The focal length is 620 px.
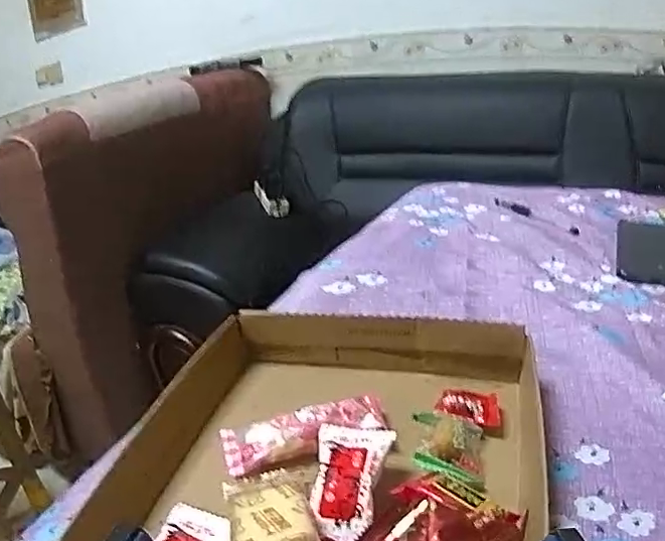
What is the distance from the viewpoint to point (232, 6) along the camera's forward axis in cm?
198.2

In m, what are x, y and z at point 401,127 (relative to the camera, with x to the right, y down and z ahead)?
(0.188, -0.398, 1.679)

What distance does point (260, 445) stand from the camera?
1.054 ft

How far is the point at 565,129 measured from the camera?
1.507 metres

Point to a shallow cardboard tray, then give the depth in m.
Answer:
(372, 329), 0.412 m

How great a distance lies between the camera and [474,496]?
0.896 ft

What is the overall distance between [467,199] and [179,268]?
0.841 meters

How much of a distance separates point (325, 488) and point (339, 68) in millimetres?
1820

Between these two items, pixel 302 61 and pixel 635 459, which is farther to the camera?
pixel 302 61

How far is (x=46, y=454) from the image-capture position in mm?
1502

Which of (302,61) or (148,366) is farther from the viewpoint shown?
(302,61)

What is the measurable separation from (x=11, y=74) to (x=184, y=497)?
273.4cm

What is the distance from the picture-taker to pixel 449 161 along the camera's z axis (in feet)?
5.360

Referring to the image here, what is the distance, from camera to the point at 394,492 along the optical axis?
0.287 meters

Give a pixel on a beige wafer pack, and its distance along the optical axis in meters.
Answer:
[272, 531], 0.245 meters

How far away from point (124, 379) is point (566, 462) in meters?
1.366

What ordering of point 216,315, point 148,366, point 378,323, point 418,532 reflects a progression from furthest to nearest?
point 148,366
point 216,315
point 378,323
point 418,532

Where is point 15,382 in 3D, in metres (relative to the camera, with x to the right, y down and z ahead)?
(-0.829, 0.261, 1.451)

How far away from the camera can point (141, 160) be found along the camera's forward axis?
146.8cm
